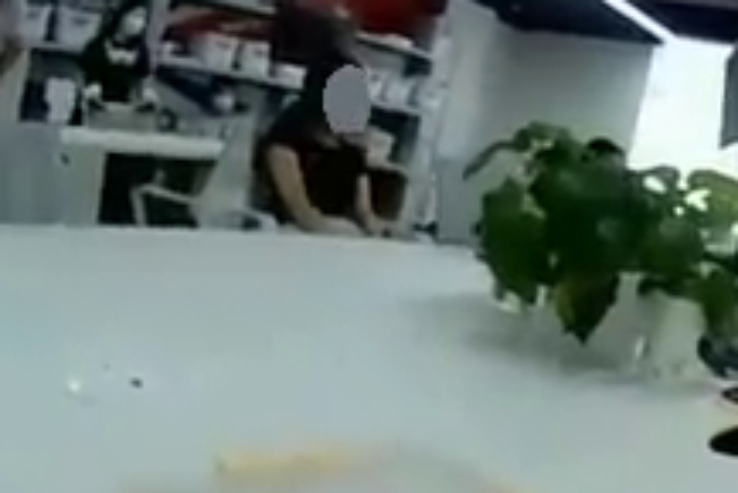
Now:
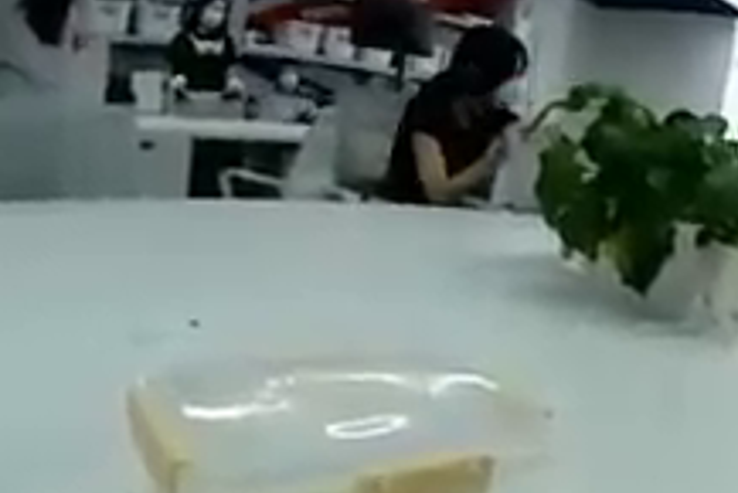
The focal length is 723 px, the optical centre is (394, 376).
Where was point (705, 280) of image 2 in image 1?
[647, 329]
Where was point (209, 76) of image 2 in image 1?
[122, 86]
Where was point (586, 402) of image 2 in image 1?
[546, 468]
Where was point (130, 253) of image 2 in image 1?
[60, 289]
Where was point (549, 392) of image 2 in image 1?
[509, 458]
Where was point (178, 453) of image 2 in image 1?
out of view
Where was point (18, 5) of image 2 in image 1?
out of view
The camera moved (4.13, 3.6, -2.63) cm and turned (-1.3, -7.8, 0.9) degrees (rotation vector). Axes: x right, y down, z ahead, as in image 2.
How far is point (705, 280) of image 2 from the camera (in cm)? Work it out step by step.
In image 1: (647, 329)
Lens distortion: too large to triangulate
Depth by eye ≈ 81.5 cm
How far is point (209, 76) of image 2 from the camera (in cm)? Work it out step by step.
In image 1: (122, 86)
Lens distortion: too large to triangulate
Depth by eye ≈ 409.6 cm
